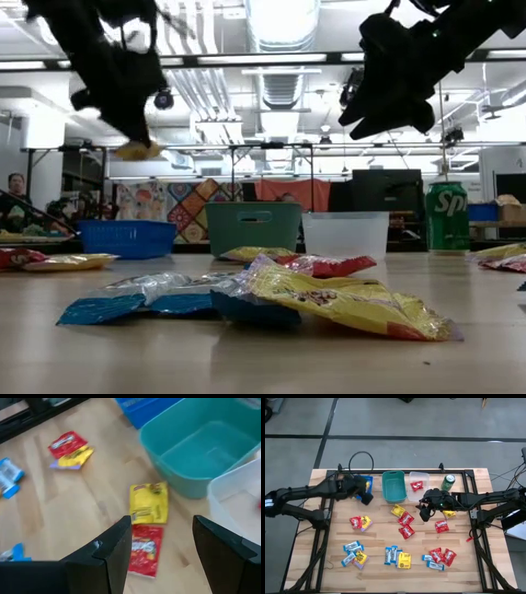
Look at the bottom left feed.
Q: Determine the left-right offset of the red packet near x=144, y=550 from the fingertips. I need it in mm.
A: Maybe 19 millimetres to the left.
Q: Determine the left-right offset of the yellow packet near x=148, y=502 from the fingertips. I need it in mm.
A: Maybe 13 millimetres to the left.
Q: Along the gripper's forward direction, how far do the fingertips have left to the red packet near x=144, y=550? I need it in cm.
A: Close to 11.7 centimetres.
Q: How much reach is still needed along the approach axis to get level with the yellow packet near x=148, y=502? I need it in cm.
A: 16.4 centimetres in the pointing direction.
